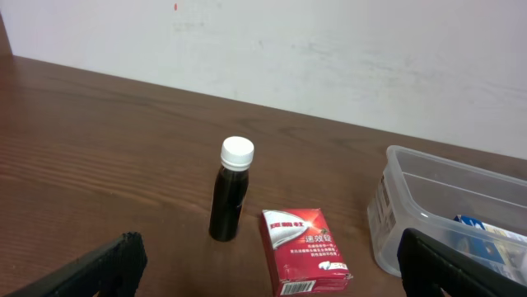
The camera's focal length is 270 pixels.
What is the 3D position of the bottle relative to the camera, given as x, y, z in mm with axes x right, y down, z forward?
(-31, 34, 250)

